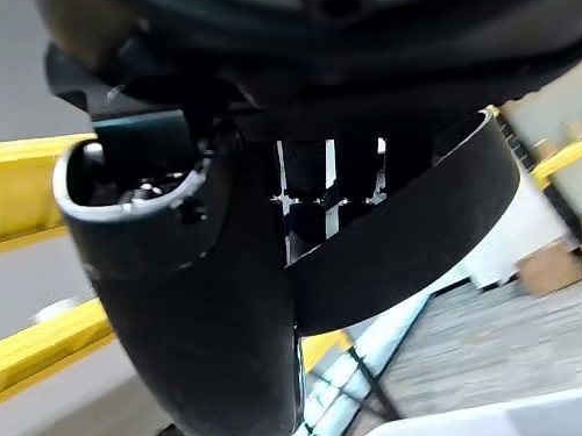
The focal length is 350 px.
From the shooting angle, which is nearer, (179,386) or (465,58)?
(465,58)

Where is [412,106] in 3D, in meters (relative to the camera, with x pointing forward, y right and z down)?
(0.059, 0.021, -0.019)

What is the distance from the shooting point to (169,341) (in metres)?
0.069

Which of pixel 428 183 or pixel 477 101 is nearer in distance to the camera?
pixel 477 101

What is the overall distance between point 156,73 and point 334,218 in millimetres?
69

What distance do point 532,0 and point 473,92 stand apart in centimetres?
1.5

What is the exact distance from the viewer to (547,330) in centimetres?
126.1

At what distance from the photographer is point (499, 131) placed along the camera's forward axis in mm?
100

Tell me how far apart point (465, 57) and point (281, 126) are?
0.032m

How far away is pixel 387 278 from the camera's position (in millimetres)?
91

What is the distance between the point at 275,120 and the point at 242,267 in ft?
0.091

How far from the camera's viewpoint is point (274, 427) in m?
0.080

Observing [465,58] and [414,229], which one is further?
[414,229]

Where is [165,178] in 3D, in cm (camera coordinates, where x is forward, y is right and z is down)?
(6.2, -2.1, -0.7)

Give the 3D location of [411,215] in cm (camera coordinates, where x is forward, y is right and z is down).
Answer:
(8.7, 3.1, -0.1)

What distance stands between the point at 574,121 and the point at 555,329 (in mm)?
993

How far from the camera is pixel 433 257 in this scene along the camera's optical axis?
0.301 ft

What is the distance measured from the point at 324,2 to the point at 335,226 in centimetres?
7.3

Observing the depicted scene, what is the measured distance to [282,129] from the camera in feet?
0.216

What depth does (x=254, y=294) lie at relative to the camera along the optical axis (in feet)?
0.226

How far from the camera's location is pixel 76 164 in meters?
0.063
